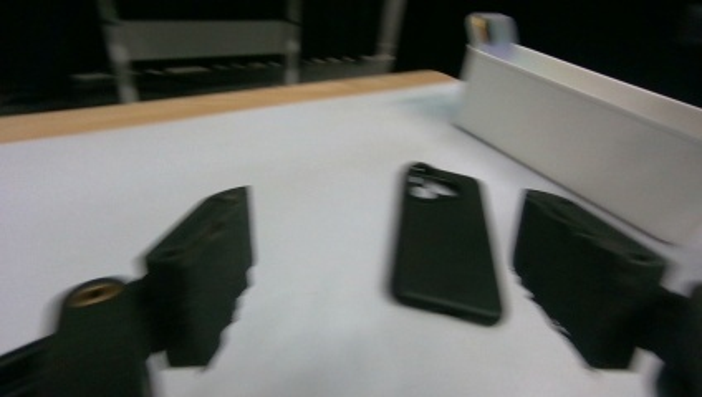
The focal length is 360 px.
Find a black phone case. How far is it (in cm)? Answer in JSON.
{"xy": [444, 280], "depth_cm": 23.7}
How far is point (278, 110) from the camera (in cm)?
42.4
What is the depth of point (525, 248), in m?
0.10
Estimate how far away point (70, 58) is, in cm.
132.1
